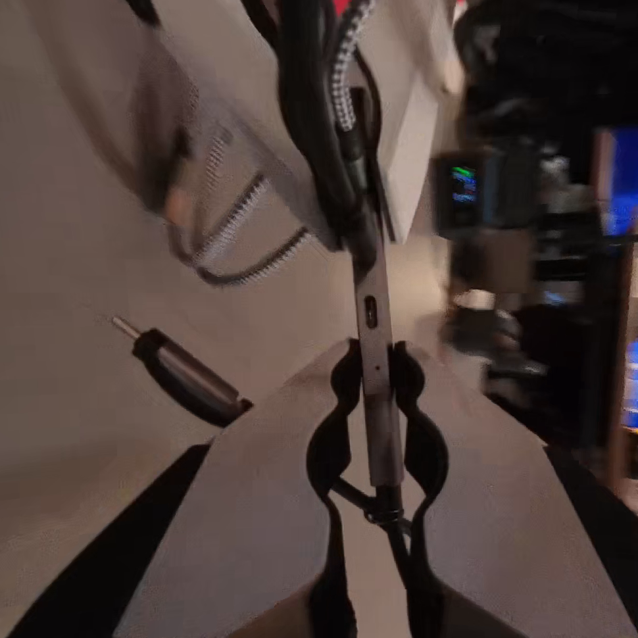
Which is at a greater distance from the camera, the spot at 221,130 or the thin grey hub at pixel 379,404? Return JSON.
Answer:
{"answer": "spot at 221,130"}
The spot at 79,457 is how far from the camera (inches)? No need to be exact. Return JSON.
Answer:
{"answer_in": 8}
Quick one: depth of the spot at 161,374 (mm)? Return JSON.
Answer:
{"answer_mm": 129}
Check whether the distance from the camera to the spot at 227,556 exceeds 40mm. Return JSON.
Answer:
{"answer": true}
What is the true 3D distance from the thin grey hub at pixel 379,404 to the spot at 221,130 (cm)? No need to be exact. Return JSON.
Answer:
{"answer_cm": 19}
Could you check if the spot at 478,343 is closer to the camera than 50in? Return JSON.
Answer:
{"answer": true}
